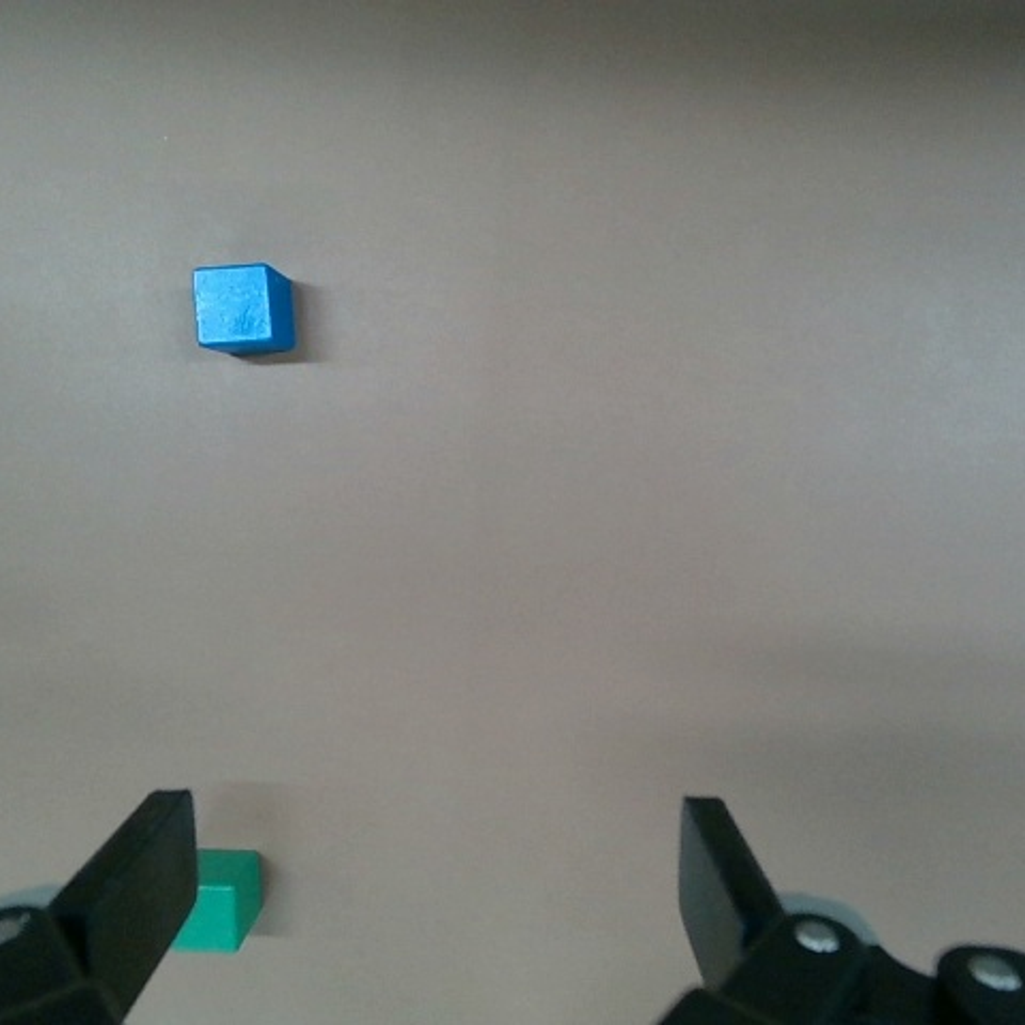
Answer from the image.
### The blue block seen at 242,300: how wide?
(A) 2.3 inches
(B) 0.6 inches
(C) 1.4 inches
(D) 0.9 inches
(A) 2.3 inches

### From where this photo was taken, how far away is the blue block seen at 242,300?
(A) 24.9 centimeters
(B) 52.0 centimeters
(B) 52.0 centimeters

